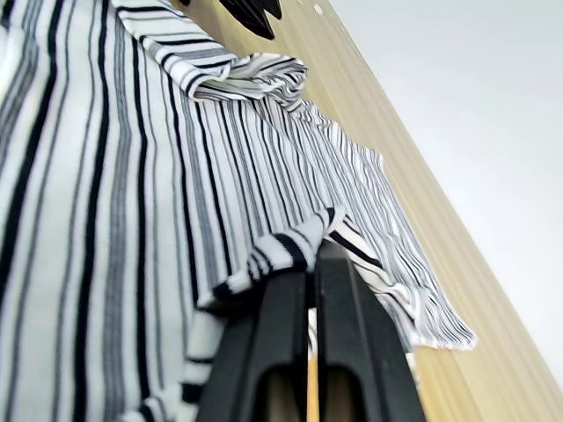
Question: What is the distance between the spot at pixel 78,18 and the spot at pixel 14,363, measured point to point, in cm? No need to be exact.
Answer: Best guess: 23 cm.

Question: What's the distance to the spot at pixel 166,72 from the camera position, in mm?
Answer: The camera is 225 mm from the spot at pixel 166,72.

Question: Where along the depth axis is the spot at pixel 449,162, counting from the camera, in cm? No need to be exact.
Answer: Looks like 63 cm.

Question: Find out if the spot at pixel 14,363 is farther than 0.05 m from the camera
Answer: Yes

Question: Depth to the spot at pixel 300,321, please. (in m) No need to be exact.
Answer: 0.06 m from the camera.

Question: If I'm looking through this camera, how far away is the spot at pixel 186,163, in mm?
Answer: That's 184 mm.

